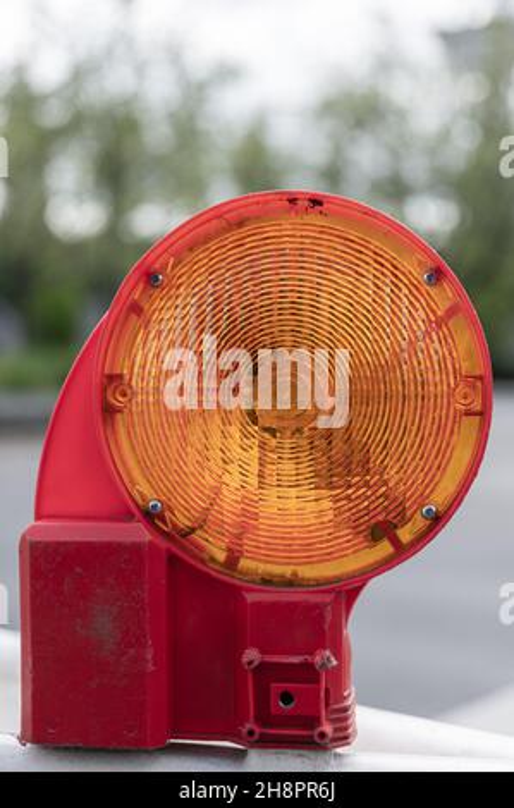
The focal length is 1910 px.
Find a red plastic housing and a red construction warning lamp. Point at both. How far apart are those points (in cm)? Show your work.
Red plastic housing: at (165, 616), depth ≈ 93.4 cm
Red construction warning lamp: at (243, 485), depth ≈ 90.7 cm
Offset across the image ≈ 7.5 cm
Depth offset = 93.4 − 90.7 = 2.7 cm
Total distance = √(offset across the image² + depth offset²) = √(7.5² + 2.7²) = 8.0 cm
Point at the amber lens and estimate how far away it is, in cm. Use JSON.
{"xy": [286, 454], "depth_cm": 90.3}
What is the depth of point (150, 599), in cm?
92.5
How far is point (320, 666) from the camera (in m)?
0.927
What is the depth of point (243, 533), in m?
0.906
